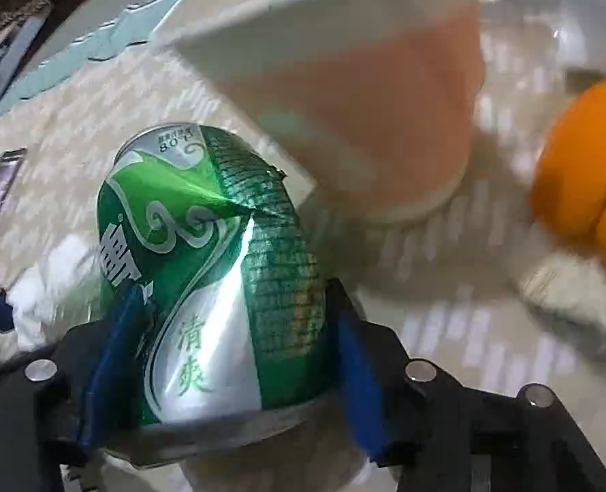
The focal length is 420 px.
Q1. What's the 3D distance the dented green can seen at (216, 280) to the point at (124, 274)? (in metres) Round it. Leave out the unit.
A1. 0.03

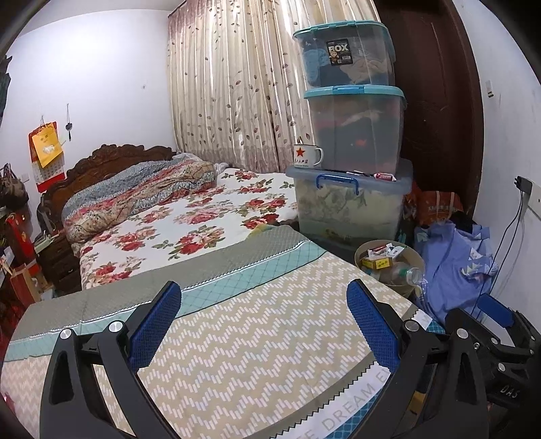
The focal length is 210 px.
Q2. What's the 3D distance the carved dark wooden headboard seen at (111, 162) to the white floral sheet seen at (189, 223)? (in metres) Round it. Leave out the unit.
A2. 1.58

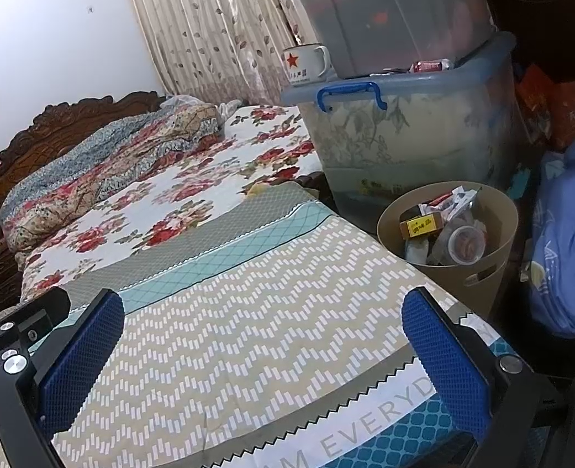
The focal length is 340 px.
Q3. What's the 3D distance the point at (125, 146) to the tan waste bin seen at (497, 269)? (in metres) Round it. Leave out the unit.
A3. 2.08

